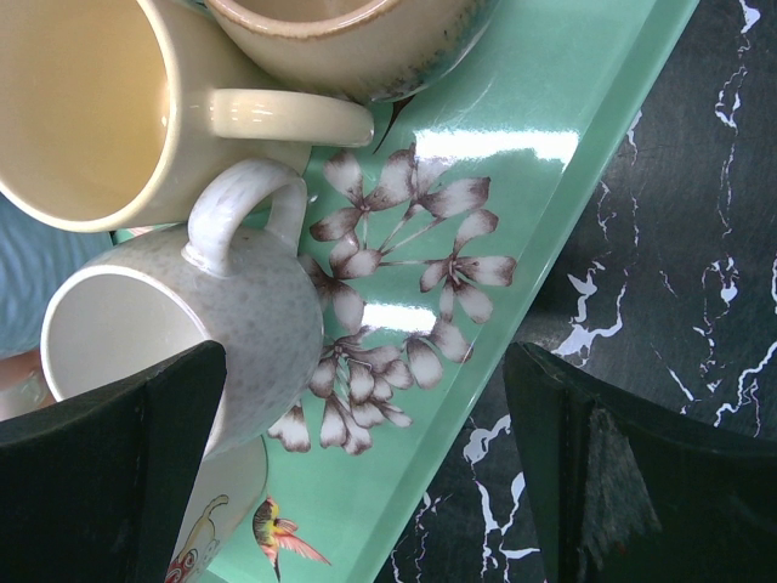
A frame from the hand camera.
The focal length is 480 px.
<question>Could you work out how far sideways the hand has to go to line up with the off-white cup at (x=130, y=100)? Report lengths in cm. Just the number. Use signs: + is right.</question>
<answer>-10.2</answer>
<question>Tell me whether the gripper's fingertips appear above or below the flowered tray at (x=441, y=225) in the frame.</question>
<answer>below</answer>
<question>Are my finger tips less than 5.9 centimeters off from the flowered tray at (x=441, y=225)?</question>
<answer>no</answer>
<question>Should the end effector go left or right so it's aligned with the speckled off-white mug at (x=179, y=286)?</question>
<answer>left</answer>
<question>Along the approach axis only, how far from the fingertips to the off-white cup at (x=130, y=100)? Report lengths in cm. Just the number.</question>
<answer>11.4</answer>
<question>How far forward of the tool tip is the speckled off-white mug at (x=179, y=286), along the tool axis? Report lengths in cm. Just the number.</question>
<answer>1.9</answer>
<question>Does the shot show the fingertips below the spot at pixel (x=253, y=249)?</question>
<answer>yes</answer>
